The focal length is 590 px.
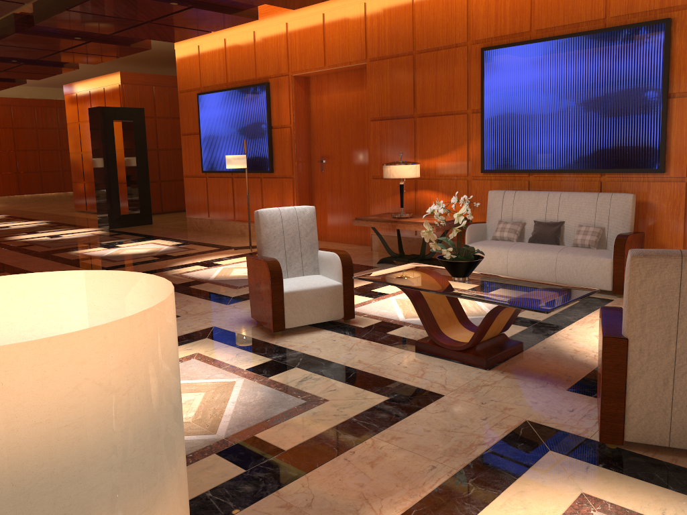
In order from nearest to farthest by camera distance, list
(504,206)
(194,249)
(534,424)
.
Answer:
(534,424) → (504,206) → (194,249)

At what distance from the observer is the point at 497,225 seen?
21.9ft

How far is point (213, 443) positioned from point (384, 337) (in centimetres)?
189

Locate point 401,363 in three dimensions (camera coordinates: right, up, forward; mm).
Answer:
(391, -872, 4005)

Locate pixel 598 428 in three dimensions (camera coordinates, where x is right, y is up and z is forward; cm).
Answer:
(122, -93, 283)

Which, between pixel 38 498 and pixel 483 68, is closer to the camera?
pixel 38 498

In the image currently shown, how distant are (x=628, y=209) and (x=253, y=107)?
20.2 ft

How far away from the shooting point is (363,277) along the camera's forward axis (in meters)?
4.43

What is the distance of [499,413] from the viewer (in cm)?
320

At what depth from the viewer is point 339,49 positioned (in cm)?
848

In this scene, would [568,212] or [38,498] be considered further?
[568,212]

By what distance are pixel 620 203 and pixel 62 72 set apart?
11404 mm

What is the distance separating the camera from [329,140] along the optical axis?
934cm

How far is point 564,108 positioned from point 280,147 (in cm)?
468

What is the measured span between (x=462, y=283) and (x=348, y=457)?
1.72 metres

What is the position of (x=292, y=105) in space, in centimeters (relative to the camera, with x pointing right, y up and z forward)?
(-80, 201, 932)

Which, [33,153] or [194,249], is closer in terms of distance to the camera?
[194,249]

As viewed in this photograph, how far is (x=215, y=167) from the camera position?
1079 cm

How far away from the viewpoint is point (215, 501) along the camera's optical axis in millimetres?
2460

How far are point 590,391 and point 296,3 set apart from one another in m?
5.85

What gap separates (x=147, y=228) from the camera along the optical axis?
40.3ft

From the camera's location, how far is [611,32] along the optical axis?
594 centimetres

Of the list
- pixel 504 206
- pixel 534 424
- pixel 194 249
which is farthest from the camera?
pixel 194 249
